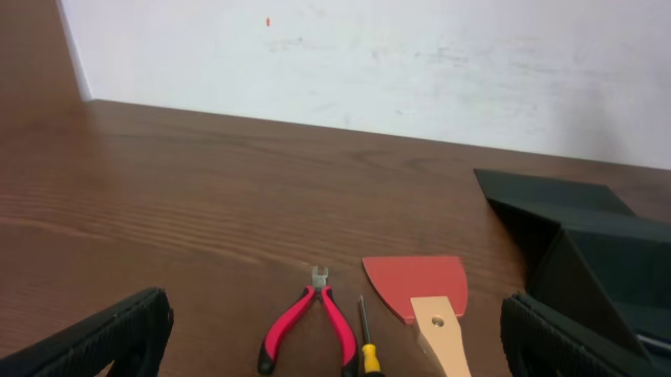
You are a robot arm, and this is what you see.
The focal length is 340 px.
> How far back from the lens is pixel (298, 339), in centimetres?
Approximately 26.7 cm.
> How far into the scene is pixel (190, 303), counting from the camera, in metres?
Approximately 0.289 m.
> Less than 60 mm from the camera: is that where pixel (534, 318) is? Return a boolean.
False
